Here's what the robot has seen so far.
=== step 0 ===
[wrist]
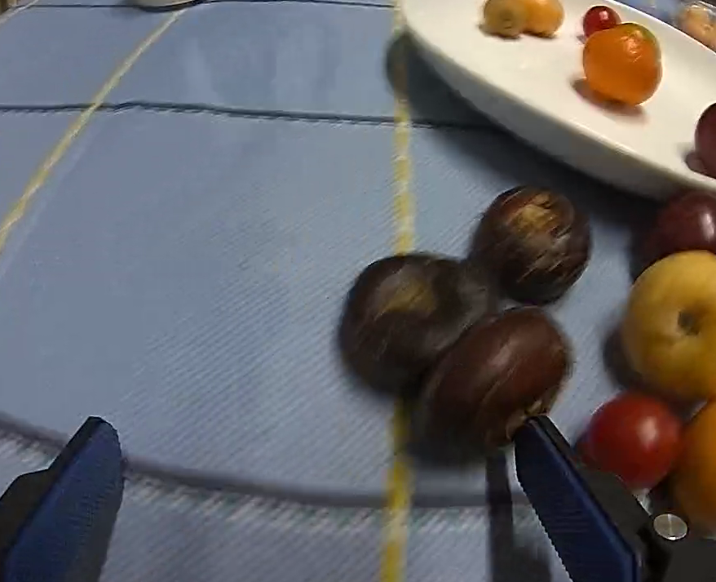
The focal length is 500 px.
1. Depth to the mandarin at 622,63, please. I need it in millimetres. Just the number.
218
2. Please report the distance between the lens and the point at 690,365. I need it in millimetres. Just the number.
118
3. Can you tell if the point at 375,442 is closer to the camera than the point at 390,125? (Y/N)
Y
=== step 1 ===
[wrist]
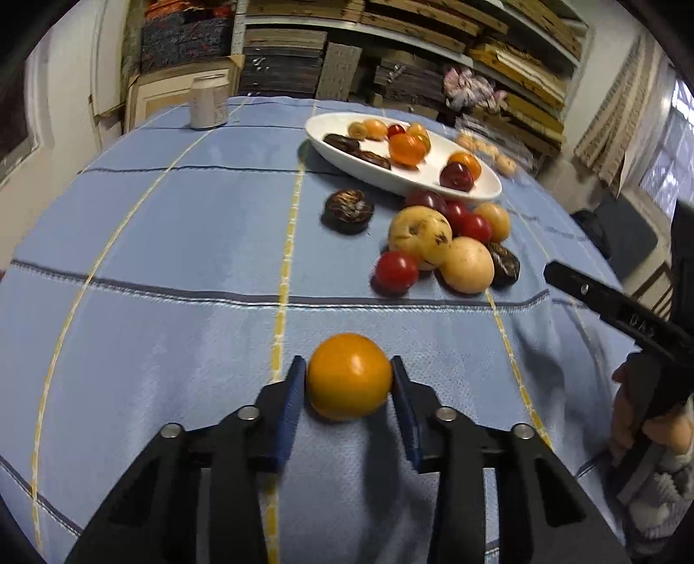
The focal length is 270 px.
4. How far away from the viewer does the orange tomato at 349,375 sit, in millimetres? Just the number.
95
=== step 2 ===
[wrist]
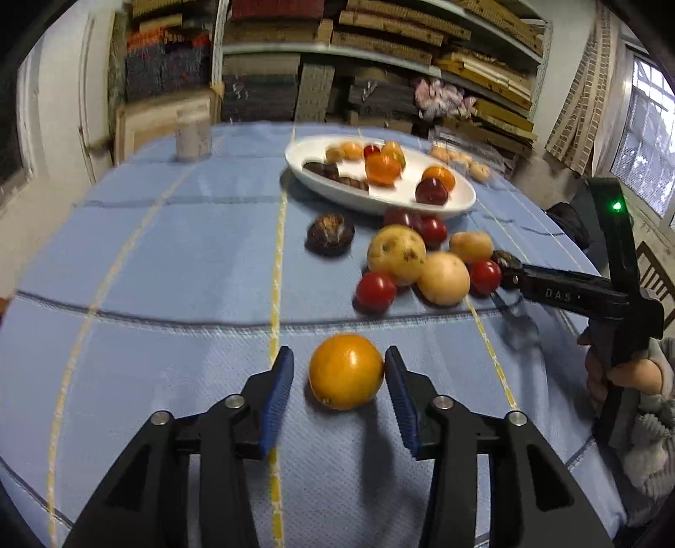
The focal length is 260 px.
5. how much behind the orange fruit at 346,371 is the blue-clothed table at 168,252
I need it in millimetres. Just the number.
93
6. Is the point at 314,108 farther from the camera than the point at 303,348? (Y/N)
Y
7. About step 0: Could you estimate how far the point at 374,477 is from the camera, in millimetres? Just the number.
123
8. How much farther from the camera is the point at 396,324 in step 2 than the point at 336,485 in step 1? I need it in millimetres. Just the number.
79
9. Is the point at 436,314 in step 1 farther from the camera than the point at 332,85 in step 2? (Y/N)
N
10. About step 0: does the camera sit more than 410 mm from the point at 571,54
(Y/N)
N
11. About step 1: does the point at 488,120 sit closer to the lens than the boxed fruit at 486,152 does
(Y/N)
N
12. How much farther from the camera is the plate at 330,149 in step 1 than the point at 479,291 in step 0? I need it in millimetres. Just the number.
87
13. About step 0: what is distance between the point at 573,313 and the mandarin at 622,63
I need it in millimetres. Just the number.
154
